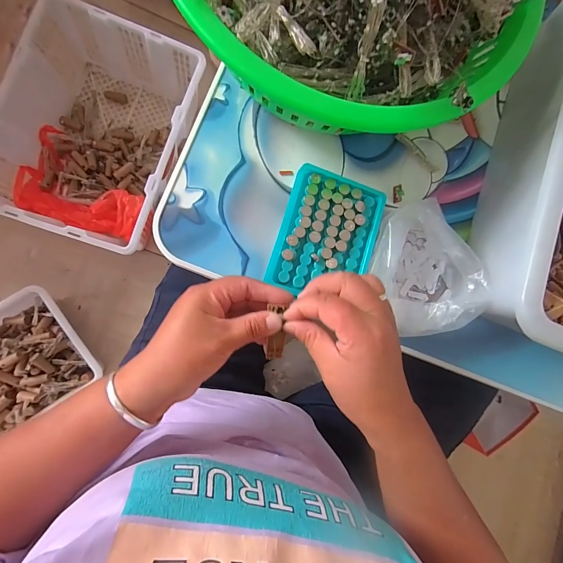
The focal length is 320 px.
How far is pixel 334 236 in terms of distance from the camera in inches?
12.68

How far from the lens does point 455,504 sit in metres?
0.285

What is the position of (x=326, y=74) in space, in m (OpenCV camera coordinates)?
(0.036, -0.164, 0.255)

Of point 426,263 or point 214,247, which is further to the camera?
point 426,263

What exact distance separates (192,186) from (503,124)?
1.230ft

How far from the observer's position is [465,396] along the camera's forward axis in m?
0.745

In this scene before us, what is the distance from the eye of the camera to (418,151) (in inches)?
14.39

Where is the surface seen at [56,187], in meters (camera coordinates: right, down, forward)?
(-0.529, -0.222, 0.757)

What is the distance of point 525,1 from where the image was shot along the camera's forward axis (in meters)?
0.272

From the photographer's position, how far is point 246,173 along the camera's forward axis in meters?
0.336

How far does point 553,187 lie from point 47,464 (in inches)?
17.47

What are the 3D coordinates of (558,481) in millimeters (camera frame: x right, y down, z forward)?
(833, 601, 965)

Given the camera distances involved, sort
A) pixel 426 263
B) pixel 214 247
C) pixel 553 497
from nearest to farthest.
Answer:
1. pixel 214 247
2. pixel 426 263
3. pixel 553 497

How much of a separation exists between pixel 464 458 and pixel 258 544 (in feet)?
3.424

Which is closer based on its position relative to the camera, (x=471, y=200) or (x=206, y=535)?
(x=206, y=535)

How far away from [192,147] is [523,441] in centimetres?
121.1

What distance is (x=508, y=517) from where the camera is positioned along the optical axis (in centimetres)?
95.6

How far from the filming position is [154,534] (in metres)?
0.178

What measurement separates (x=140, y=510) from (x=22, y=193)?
2.625ft

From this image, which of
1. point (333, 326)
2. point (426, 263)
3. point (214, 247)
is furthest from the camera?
point (426, 263)

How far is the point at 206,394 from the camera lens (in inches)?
15.36

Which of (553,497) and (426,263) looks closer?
(426,263)

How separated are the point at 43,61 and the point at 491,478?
1.577 m
